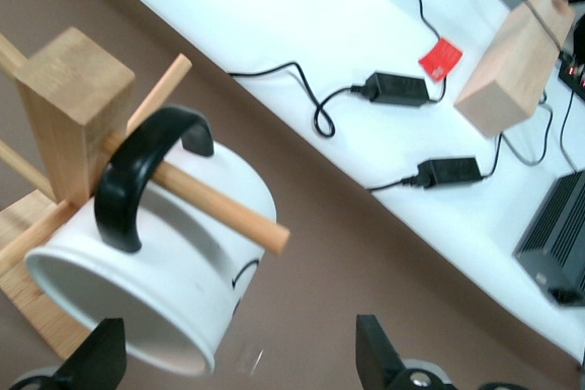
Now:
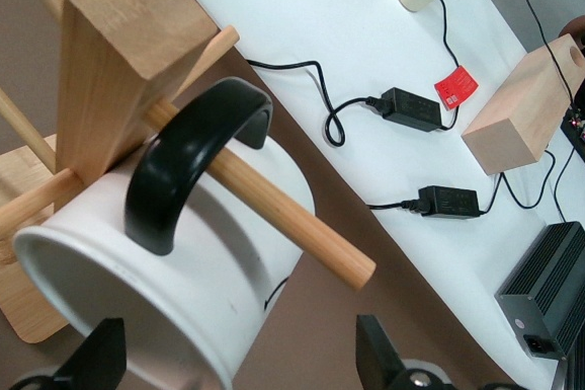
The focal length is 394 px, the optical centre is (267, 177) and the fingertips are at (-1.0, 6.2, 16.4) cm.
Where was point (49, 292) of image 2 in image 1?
[64, 303]
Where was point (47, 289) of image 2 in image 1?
[63, 301]
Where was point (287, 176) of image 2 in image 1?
[239, 175]
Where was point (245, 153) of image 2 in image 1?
[197, 162]
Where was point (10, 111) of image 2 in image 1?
[15, 162]
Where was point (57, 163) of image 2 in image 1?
[56, 198]
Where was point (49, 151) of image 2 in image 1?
[53, 189]
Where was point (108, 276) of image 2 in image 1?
[94, 276]
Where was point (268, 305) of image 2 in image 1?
[237, 284]
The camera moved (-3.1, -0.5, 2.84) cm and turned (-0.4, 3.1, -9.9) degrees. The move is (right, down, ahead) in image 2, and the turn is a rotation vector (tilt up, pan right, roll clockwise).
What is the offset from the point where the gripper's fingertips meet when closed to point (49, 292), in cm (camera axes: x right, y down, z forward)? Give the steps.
Same point in image 1: (64, 303)
Lens distortion: small
Corrected for the turn = (64, 303) rotated by (0.4, -3.1, 9.9) degrees = (17, 264)
Shift in x = 17 − 49 = -32 px
Pixels from centre = 17 − 267 = -250 px
Depth = (focal length × move right − pixels from centre × move ahead) ÷ shift = (394 × (-3.1) − (-250) × 2.84) ÷ (-32) = (-1221.4 − (-710)) ÷ (-32) = -511.4 ÷ (-32) = 16.0 cm
Right of the camera = (x − centre x) × depth ÷ focal length = (49 − 267) × 16.0 ÷ 394 = -8.9 cm
Down from the camera = (y − centre y) × depth ÷ focal length = (292 − 177) × 16.0 ÷ 394 = 4.7 cm
Offset = (right, down, depth) − fingertips = (-8.9, 4.7, 16.0) − (-1.0, 6.2, 16.4) = (-7.9, -1.5, -0.4) cm
Is that point where the fingertips would close? no
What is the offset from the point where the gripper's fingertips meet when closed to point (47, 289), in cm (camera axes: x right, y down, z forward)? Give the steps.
Same point in image 1: (63, 301)
Lens distortion: small
Corrected for the turn = (63, 301) rotated by (0.4, -3.1, 9.9) degrees = (17, 262)
Shift in x = 17 − 47 = -30 px
Pixels from centre = 17 − 267 = -250 px
Depth = (focal length × move right − pixels from centre × move ahead) ÷ shift = (394 × (-3.1) − (-250) × 2.84) ÷ (-30) = (-1221.4 − (-710)) ÷ (-30) = -511.4 ÷ (-30) = 17.0 cm
Right of the camera = (x − centre x) × depth ÷ focal length = (47 − 267) × 17.0 ÷ 394 = -9.5 cm
Down from the camera = (y − centre y) × depth ÷ focal length = (289 − 177) × 17.0 ÷ 394 = 4.8 cm
Offset = (right, down, depth) − fingertips = (-9.5, 4.8, 17.0) − (-1.0, 6.2, 16.4) = (-8.5, -1.4, 0.6) cm
Is that point where the fingertips would close? no
